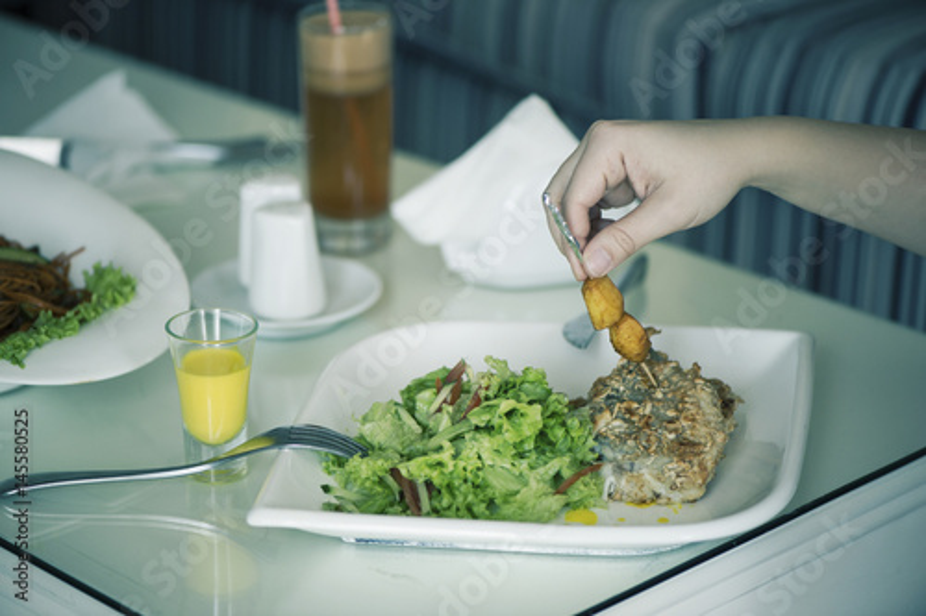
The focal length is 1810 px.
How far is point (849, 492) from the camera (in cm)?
91.3
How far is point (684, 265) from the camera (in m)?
1.174
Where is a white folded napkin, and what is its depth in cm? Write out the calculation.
Pixel: (497, 202)
Endpoints: (462, 274), (545, 102)
Size in the image = sqrt((545 - 462)^2 + (274 - 102)^2) = 191 px
Real size: about 12.1 cm
Distance from the camera = focal length * real size / size in the image = 1810 * 12.1 / 191 = 114.7 cm
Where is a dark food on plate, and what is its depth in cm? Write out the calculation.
Pixel: (660, 430)
Endpoints: (652, 330), (654, 502)
Size in the image = sqrt((654 - 652)^2 + (502 - 330)^2) = 172 px
Real size: about 8.5 cm
Distance from the camera = focal length * real size / size in the image = 1810 * 8.5 / 172 = 89.4 cm
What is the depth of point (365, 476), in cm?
86.6
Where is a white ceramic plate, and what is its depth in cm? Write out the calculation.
Pixel: (571, 372)
Endpoints: (276, 461), (804, 422)
Size in the image = sqrt((804 - 276)^2 + (461 - 422)^2) = 529 px
Real size: about 27.5 cm
Distance from the camera = focal length * real size / size in the image = 1810 * 27.5 / 529 = 94.1 cm
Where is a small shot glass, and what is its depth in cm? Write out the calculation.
Pixel: (213, 383)
Endpoints: (210, 308), (217, 481)
Size in the image = sqrt((217 - 210)^2 + (481 - 308)^2) = 173 px
Real size: about 8.8 cm
Distance from the camera = focal length * real size / size in the image = 1810 * 8.8 / 173 = 92.1 cm
